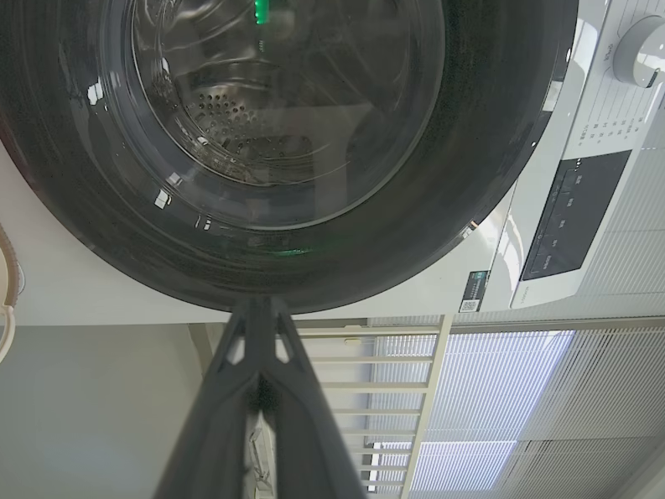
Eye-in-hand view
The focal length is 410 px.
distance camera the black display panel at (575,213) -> 20.6 inches.
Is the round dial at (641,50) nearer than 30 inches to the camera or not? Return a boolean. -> True
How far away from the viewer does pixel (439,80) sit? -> 16.3 inches.
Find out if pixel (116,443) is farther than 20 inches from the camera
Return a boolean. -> True
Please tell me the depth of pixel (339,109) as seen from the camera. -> 18.0 inches.
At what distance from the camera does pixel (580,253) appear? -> 22.0 inches.
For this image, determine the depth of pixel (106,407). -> 36.3 inches.
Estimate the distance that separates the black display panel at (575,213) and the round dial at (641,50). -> 7.0 inches.
